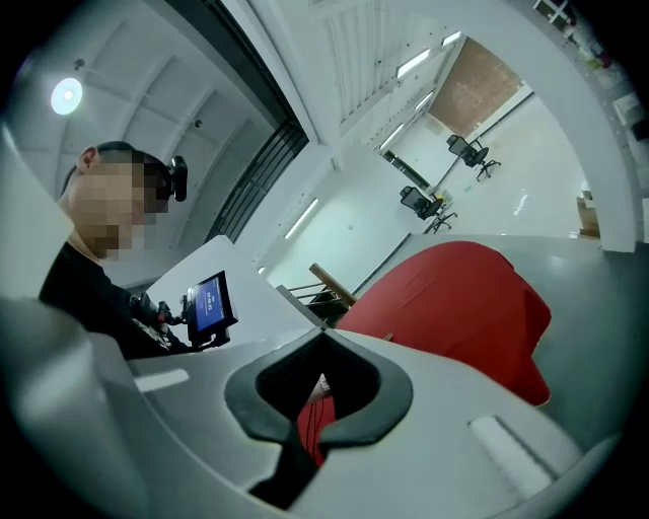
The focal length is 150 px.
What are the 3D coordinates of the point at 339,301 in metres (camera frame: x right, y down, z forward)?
(0.247, 0.801, 2.590)

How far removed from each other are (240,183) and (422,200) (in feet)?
13.369

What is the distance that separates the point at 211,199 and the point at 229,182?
93.2 cm

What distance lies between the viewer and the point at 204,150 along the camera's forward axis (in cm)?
341.1

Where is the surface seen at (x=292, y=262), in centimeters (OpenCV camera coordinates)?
(-85.4, 17.0, 397.2)

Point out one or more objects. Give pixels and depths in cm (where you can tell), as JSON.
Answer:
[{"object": "person", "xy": [96, 294]}, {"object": "table", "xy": [456, 294], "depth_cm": 36.5}]

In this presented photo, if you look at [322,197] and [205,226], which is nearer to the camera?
[322,197]

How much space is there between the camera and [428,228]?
3445 mm

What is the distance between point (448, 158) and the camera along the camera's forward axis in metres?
4.299

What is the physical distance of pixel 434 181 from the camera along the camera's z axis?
4734 millimetres

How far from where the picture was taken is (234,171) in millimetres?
4849

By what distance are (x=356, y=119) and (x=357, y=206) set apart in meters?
1.942

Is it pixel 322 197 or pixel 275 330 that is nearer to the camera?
pixel 275 330

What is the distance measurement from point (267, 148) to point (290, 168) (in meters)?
0.897

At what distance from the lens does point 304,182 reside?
2548 millimetres

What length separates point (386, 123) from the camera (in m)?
3.459

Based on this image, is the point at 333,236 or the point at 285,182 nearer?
the point at 285,182

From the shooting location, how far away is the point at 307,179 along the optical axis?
2.531m
